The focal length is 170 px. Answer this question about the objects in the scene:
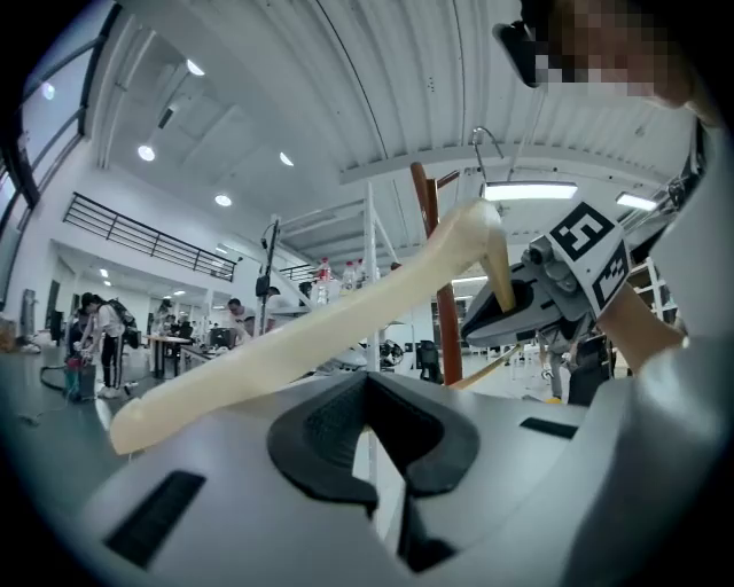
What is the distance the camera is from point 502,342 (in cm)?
14.9

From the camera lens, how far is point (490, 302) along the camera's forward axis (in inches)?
6.23

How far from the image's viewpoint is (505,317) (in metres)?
0.146

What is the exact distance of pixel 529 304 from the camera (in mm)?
136

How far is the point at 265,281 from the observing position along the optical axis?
0.839 m
